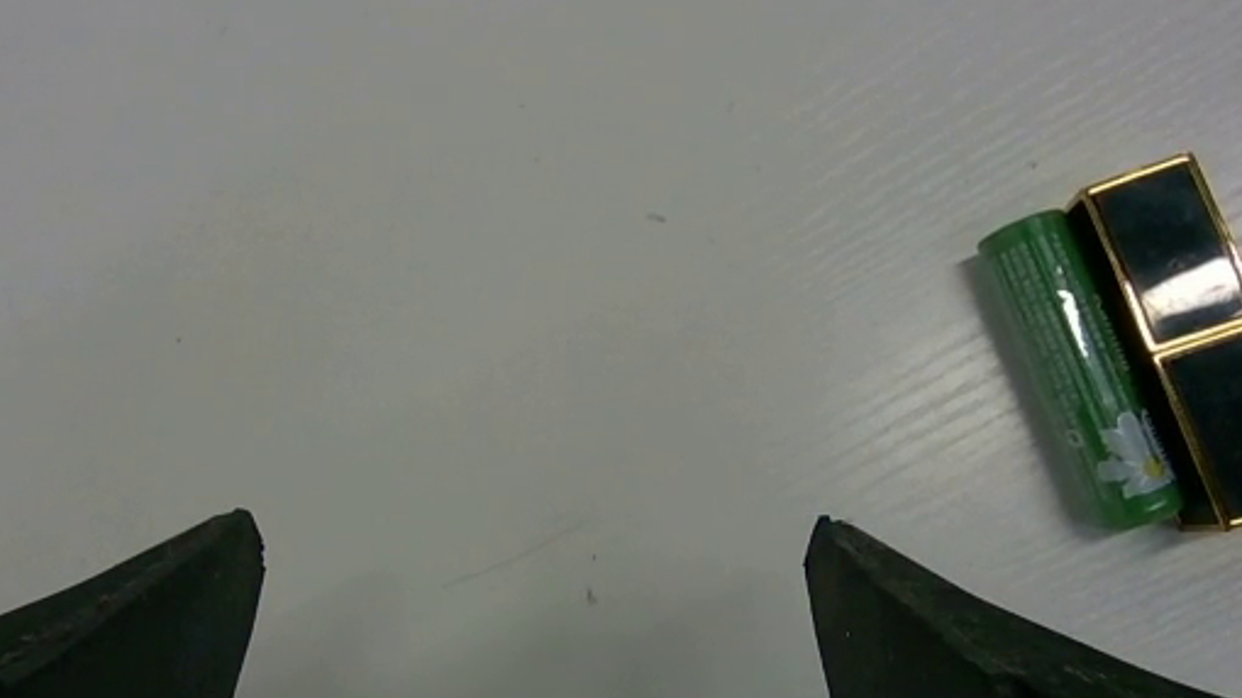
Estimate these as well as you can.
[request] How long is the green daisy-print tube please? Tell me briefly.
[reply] 67 millimetres, roughly.
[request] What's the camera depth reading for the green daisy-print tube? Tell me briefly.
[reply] Close to 198 millimetres.
